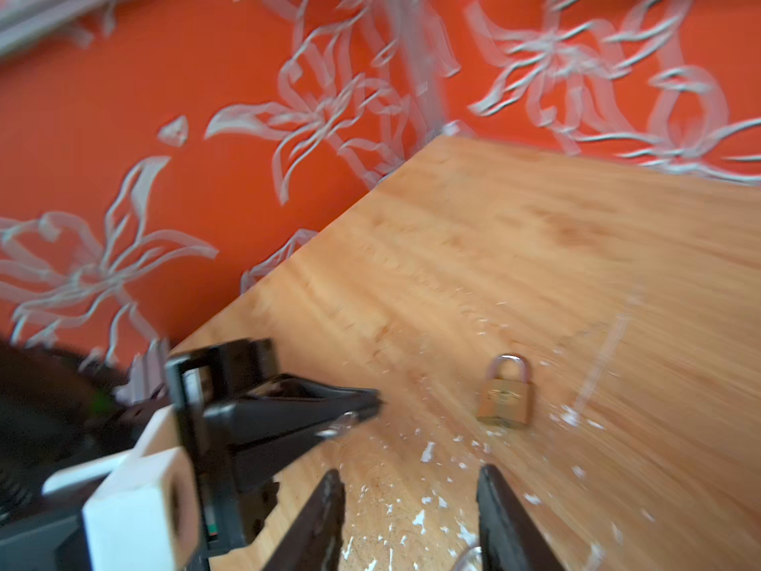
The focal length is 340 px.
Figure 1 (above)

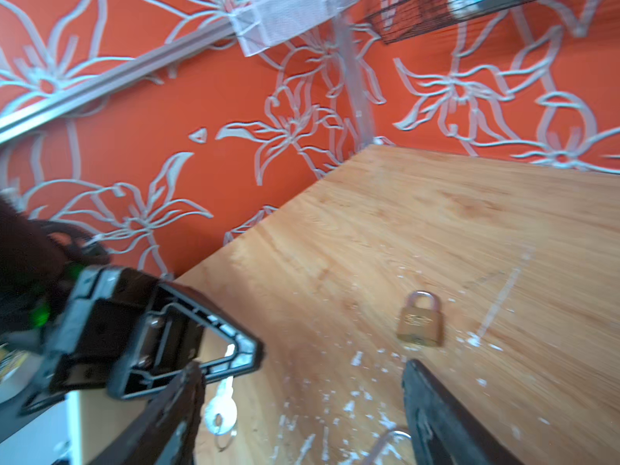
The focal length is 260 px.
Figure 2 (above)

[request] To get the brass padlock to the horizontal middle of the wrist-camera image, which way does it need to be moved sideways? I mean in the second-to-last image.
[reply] left
